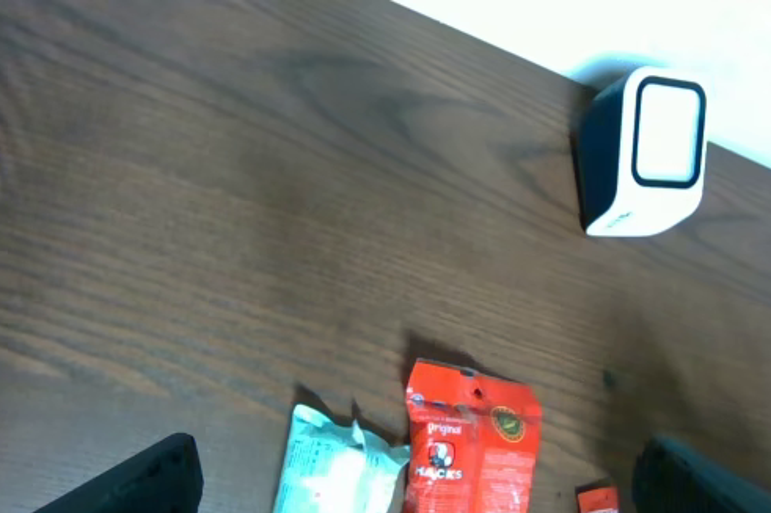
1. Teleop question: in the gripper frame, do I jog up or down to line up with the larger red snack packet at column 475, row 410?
down
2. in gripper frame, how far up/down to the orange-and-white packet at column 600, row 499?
26 cm down
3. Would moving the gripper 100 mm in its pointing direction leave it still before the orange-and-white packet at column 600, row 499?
yes
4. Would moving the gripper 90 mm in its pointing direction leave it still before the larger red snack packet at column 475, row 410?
yes
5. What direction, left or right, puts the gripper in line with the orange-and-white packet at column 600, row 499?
right
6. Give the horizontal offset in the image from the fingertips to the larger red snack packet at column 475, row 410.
4 cm right
